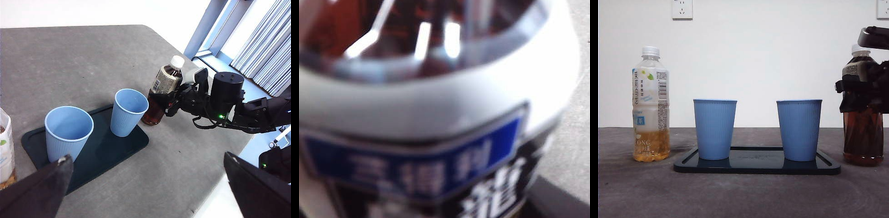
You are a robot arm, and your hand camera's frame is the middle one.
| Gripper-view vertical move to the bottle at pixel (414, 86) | up |
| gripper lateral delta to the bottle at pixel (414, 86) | 0.3 cm left |
